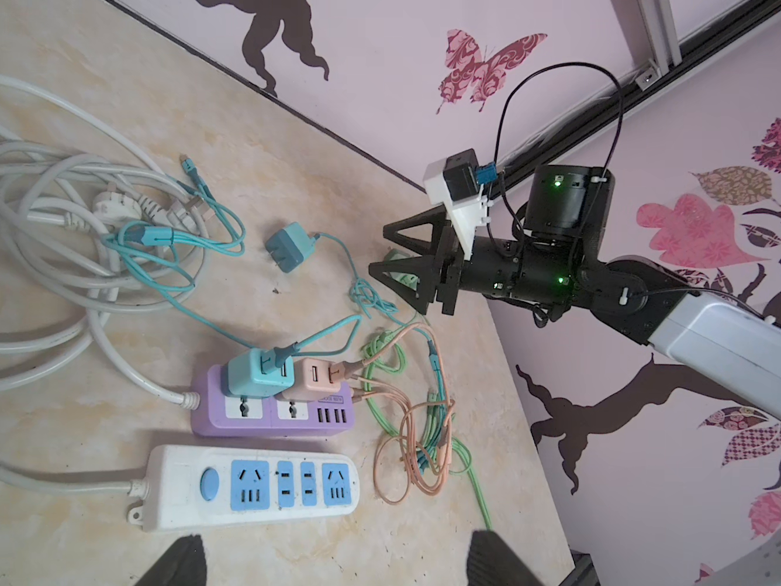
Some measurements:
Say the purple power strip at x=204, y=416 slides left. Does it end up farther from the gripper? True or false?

true

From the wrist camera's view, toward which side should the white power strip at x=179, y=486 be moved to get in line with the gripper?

right

